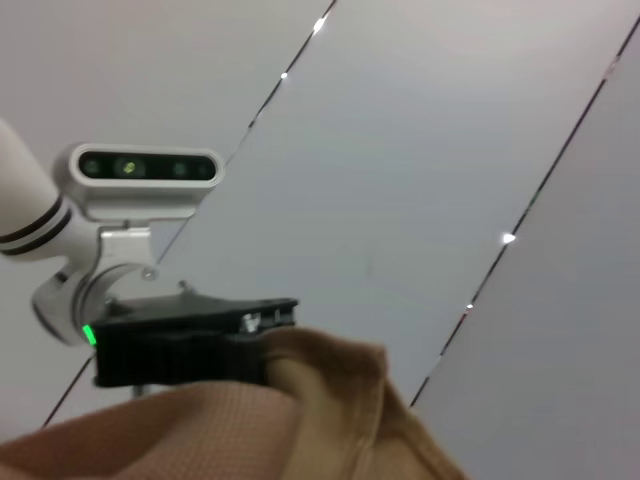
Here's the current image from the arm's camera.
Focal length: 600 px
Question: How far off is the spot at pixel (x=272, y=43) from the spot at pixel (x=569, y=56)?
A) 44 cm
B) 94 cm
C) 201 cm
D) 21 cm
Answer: A

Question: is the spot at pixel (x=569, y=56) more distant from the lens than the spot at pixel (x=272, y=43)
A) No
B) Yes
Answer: B

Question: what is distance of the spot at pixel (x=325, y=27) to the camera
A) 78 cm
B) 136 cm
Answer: A

